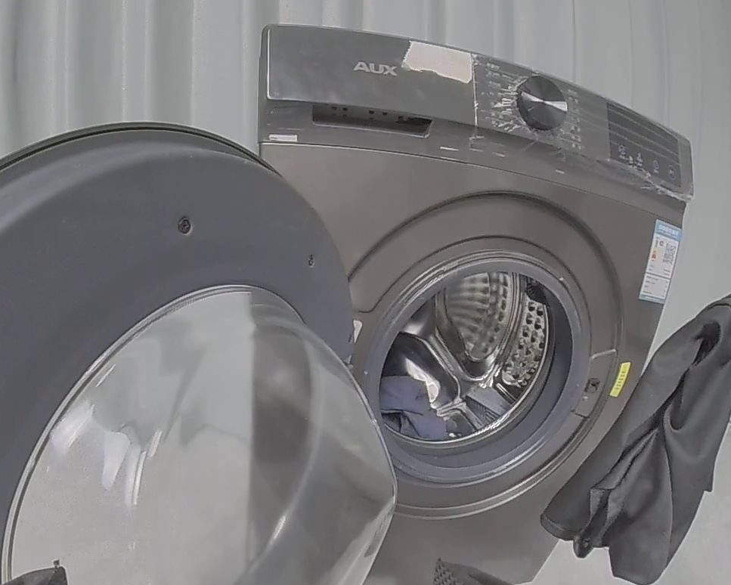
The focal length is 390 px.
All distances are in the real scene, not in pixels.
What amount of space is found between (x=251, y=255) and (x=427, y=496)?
19.07 inches

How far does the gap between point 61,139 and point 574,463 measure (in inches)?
29.19

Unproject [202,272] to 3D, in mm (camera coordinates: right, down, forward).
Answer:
(-80, -12, 188)

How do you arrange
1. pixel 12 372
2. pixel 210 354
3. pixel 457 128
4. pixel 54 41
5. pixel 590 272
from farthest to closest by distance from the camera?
pixel 54 41, pixel 590 272, pixel 457 128, pixel 210 354, pixel 12 372

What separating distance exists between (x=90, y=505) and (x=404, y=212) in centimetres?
38.8

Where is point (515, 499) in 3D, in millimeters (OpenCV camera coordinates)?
(258, 314, 585)

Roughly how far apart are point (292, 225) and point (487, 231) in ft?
0.929

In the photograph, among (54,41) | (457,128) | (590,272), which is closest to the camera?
(457,128)

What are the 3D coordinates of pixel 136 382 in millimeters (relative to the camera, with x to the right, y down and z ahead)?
(-98, 37, 147)

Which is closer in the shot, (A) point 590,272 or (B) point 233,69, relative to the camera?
(A) point 590,272

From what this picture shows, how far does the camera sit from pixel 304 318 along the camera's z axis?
30.2cm

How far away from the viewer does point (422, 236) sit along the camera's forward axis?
1.486 ft

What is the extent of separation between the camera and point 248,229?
0.215 metres

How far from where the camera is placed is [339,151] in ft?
1.312

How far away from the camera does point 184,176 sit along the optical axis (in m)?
0.165

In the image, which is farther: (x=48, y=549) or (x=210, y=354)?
(x=210, y=354)

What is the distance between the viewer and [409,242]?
450 millimetres

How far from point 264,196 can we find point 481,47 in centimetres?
95.2

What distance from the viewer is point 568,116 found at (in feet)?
1.468

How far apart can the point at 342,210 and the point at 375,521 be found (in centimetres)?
29.6

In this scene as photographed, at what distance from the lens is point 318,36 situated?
0.371 metres

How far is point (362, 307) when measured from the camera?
0.457 metres

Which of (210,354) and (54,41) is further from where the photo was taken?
(54,41)
